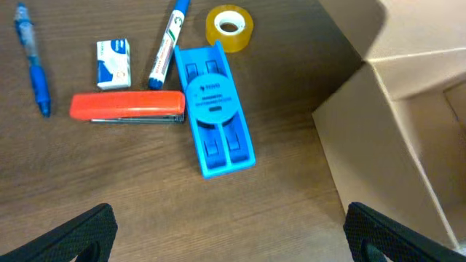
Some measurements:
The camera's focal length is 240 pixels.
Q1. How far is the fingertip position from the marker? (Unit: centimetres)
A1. 22.0

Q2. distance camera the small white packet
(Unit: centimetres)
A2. 24.2

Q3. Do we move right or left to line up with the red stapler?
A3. left

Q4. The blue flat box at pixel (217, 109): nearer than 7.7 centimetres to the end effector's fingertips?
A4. no

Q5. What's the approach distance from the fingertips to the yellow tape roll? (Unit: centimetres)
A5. 25.0

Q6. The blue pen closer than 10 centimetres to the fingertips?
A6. no

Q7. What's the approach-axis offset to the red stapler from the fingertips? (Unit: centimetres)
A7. 12.8

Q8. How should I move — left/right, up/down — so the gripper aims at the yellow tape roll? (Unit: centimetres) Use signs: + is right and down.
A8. -0.5, -6.0

